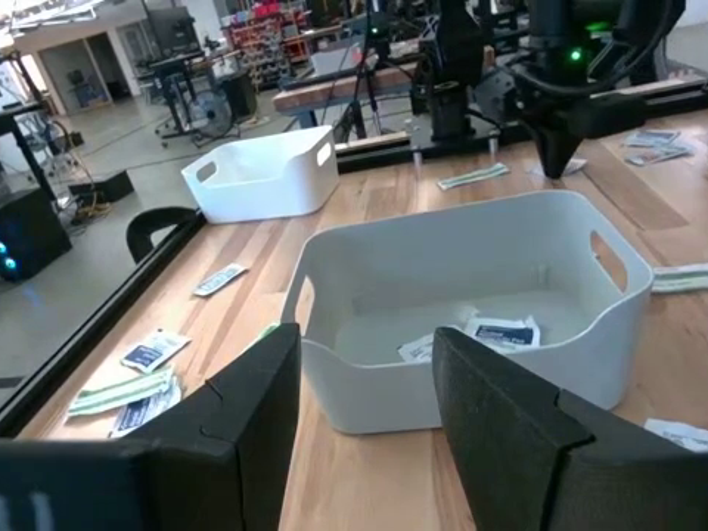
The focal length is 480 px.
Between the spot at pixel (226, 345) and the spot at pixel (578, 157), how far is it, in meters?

Around 0.480 m, point to point.

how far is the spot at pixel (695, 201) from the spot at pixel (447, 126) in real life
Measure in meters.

Looks like 0.330 m.

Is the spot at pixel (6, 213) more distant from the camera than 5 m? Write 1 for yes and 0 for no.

0

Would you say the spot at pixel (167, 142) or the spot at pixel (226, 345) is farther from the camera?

It would be the spot at pixel (167, 142).

